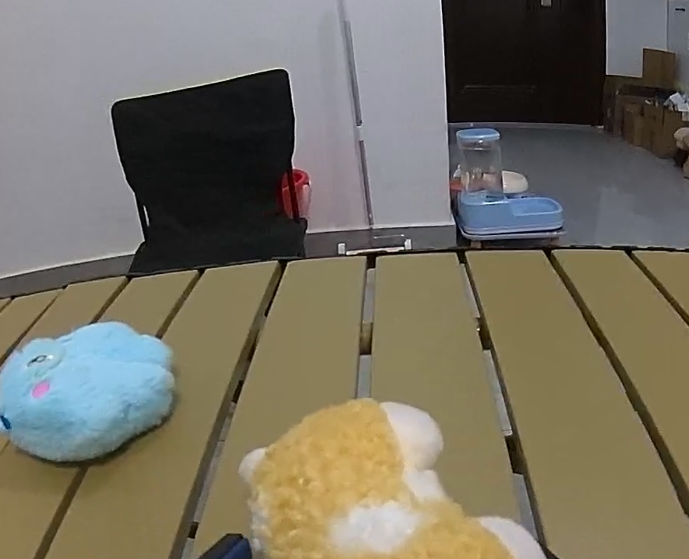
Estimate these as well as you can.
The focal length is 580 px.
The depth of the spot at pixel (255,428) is 23.6 cm.
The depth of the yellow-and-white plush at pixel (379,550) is 9.7 cm.
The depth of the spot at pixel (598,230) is 183.4 cm.
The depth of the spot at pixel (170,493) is 20.4 cm.
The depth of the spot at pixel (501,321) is 29.5 cm.
